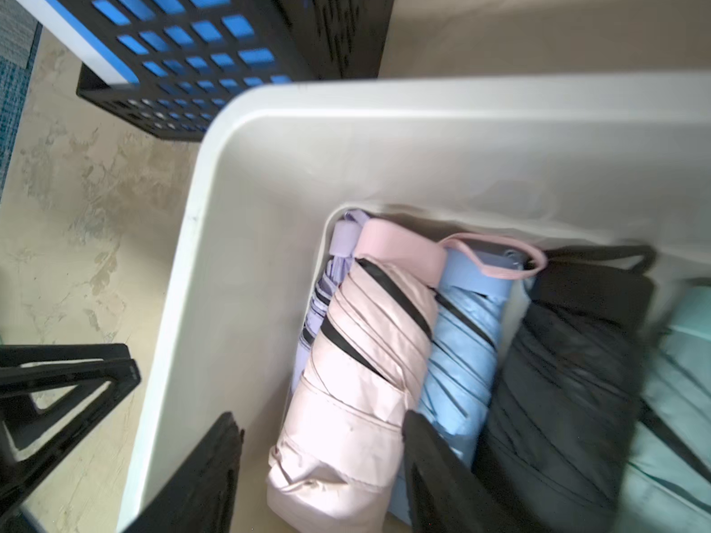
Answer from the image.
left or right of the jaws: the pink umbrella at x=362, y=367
right
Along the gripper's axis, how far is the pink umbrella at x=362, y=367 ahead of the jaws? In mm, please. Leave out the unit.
52
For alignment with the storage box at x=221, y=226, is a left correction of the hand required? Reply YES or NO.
YES
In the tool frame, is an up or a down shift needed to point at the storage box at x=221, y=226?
up
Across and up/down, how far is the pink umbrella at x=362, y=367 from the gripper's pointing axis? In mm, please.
right: 20 / down: 26
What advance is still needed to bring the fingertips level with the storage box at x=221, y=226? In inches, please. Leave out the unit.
2.5
